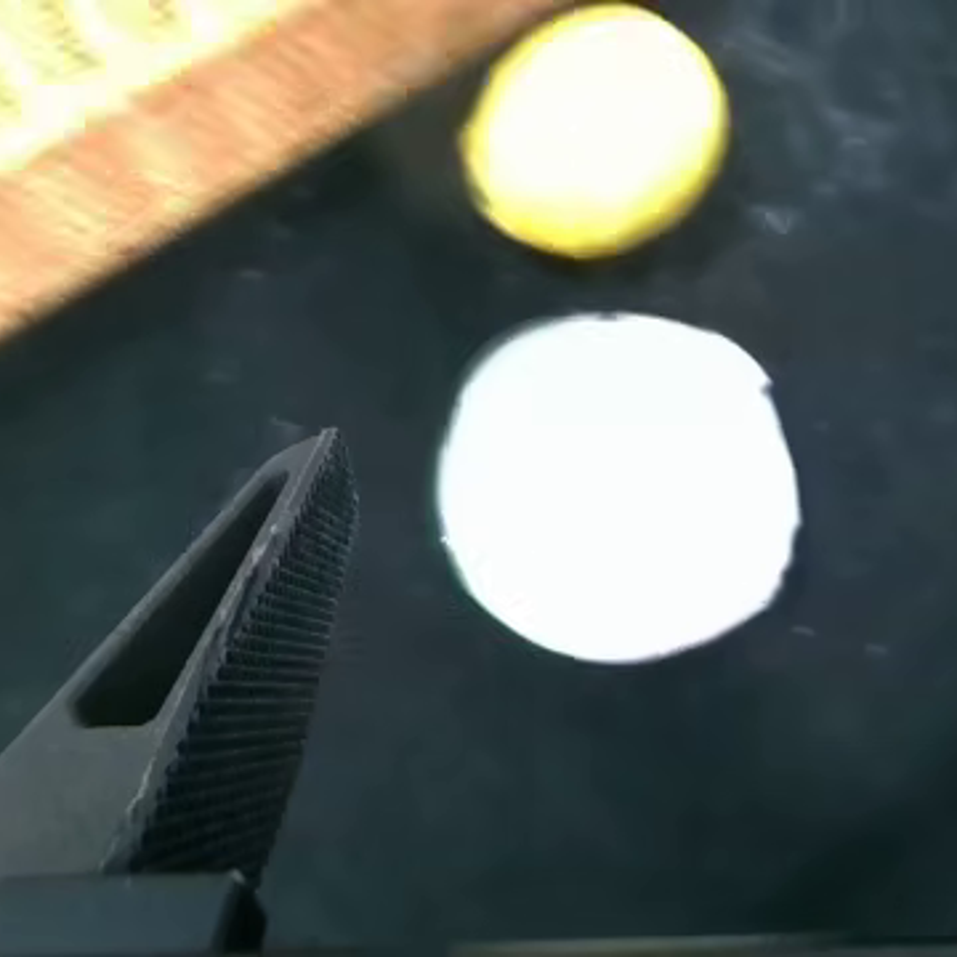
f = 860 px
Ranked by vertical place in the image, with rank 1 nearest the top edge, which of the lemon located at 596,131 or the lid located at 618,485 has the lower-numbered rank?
the lemon
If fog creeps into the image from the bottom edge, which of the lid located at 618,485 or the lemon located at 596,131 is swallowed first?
the lid
